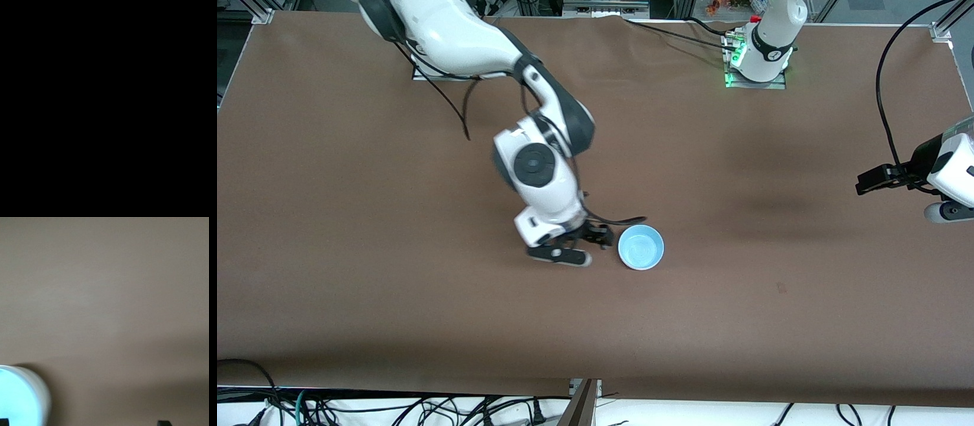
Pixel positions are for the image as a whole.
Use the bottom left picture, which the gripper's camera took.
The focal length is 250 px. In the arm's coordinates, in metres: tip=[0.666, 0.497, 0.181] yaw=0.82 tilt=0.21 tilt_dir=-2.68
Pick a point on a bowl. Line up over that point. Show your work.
Bowl: pixel (0, 409)
Where the gripper would land: (119, 372)
Gap right in the picture ≈ -0.170 m
Gap up in the picture ≈ -0.056 m
Picture right, in the arm's axes = (cos(yaw), sin(yaw)) = (cos(0.82), sin(0.82)) = (0.682, 0.731)
Picture up, in the arm's axes = (-sin(yaw), cos(yaw)) = (-0.731, 0.682)
Move = gap right · picture right + gap up · picture up = -0.170 · (0.682, 0.731) + (-0.056) · (-0.731, 0.682) = (-0.075, -0.162) m
New position = tip + move = (0.666, 0.497) + (-0.075, -0.162) = (0.591, 0.335) m
Distance to move = √((-0.075)² + (-0.162)²) = 0.179 m
Lined up before moving (within 0.02 m)? 0.179 ≥ 0.02, so no
